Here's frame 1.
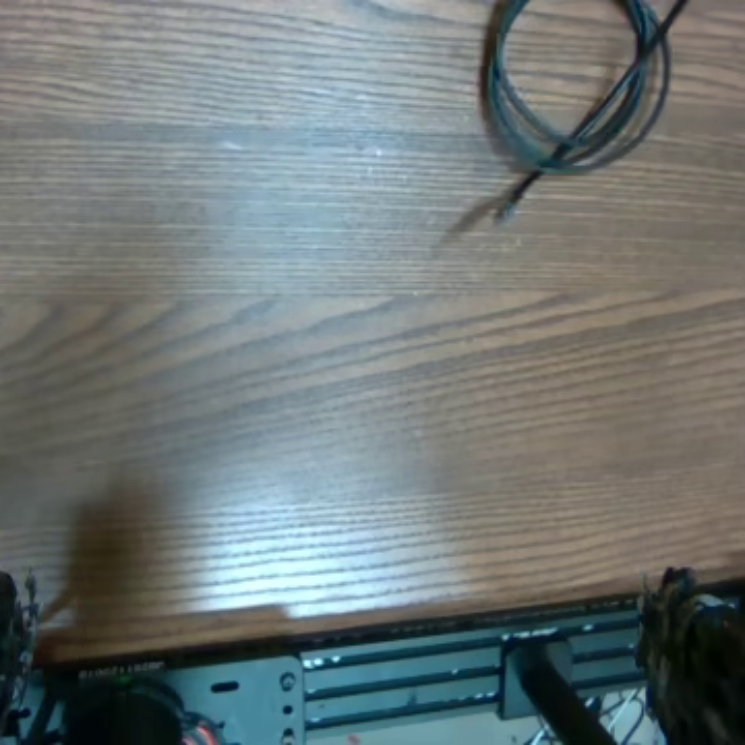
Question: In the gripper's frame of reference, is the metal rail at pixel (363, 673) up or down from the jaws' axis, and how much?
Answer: Roughly 267 mm down.

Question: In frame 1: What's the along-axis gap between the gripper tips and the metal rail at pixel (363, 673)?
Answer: 212 mm or so.

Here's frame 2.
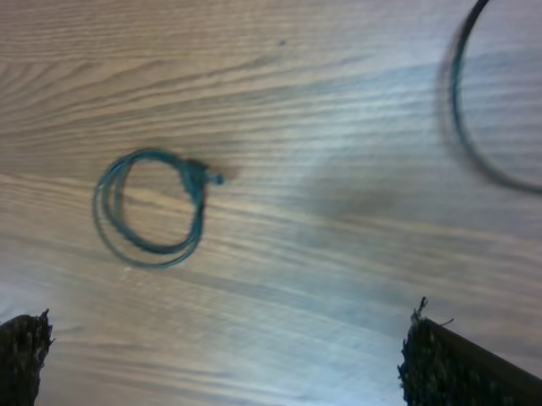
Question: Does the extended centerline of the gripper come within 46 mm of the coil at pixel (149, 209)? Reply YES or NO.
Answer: NO

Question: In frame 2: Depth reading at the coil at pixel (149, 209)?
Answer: That's 351 mm.

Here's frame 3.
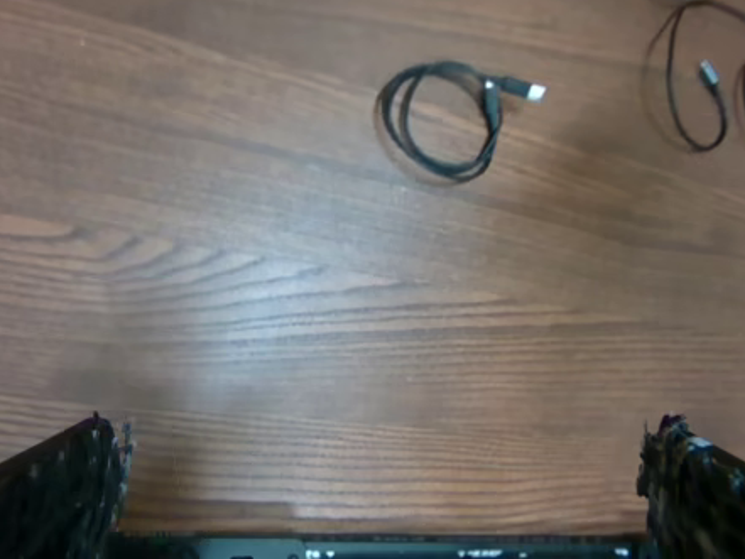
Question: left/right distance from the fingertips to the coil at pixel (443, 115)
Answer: My estimate is 48 mm to the right.

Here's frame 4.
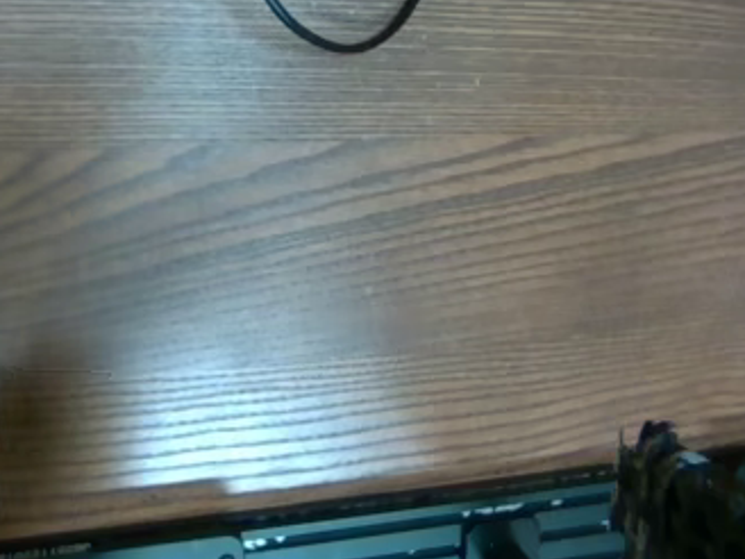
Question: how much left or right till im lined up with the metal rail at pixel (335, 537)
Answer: From here, 25 mm to the right.

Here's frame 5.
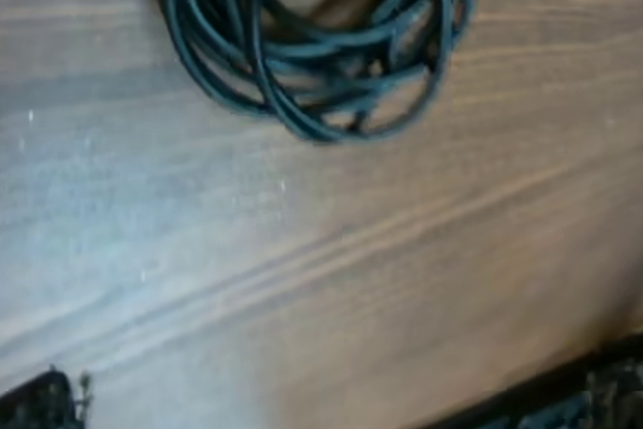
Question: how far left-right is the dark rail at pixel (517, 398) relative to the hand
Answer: From here, 135 mm to the right.

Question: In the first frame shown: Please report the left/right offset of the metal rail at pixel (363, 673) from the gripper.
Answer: About 12 mm to the right, I think.

